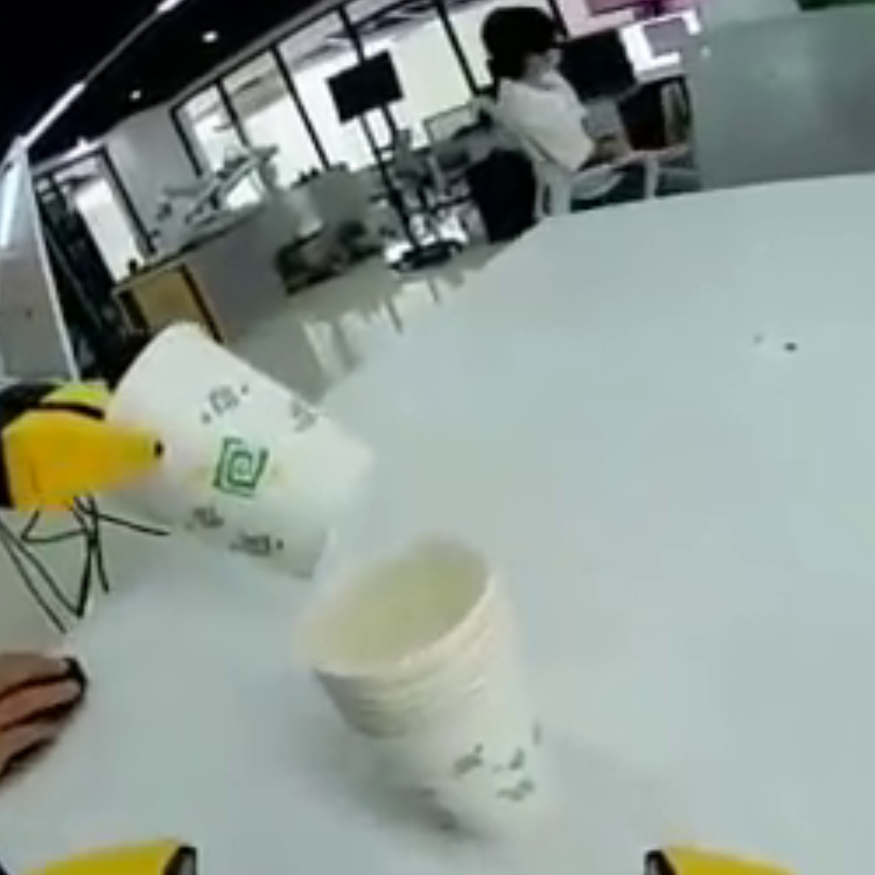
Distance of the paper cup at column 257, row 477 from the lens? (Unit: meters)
Looks like 0.229 meters.

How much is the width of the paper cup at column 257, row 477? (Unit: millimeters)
I'd put it at 57 millimeters.

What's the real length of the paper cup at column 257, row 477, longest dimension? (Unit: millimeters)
Maybe 84 millimeters.

